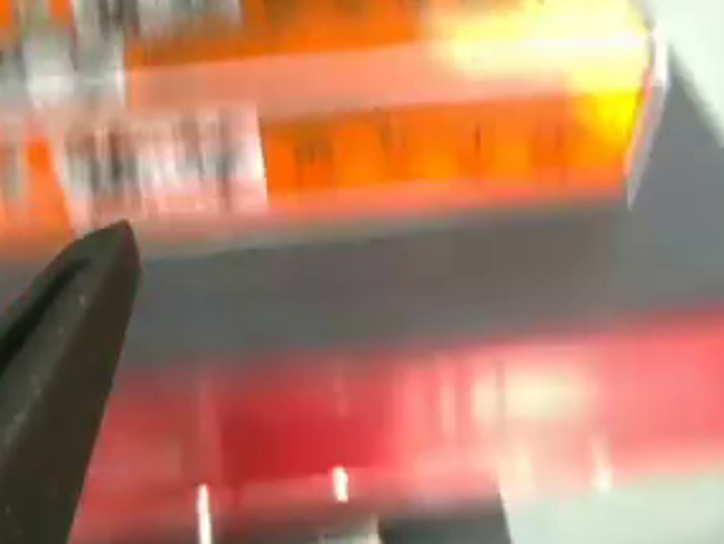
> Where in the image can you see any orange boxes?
255,113
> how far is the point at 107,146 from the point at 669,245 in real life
around 15.1 centimetres
